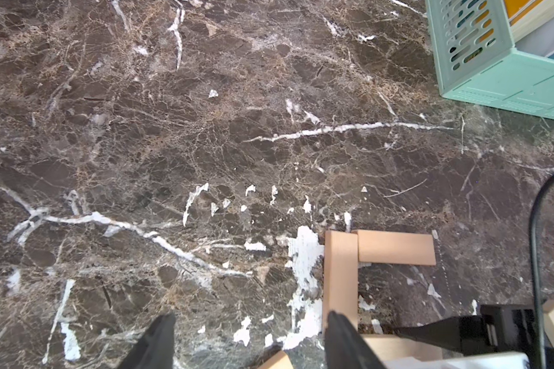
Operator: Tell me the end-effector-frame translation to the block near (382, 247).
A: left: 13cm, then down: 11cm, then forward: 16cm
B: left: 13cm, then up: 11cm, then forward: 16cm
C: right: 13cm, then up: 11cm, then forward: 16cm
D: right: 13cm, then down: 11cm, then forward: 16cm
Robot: D: right: 13cm, then down: 11cm, then forward: 16cm
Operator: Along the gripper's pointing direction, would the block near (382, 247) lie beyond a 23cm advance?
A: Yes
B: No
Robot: B: No
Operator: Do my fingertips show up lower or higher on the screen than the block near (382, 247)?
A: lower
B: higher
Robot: A: lower
